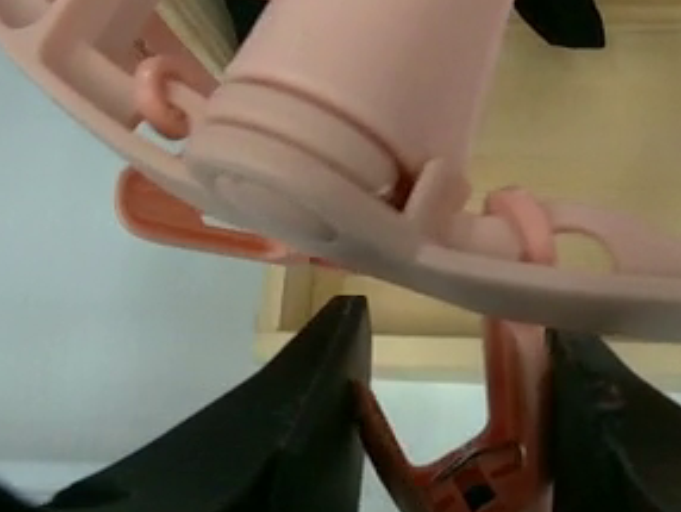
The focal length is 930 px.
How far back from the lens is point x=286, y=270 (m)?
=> 0.53 m.
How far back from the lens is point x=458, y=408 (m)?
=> 0.52 m.
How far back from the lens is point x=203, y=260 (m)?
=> 0.60 m.
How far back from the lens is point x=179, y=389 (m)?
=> 0.58 m.
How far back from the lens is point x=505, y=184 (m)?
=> 0.55 m.
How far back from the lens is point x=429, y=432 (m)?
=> 0.52 m.
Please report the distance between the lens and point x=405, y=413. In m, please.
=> 0.53 m.
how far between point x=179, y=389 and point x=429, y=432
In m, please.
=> 0.16 m.
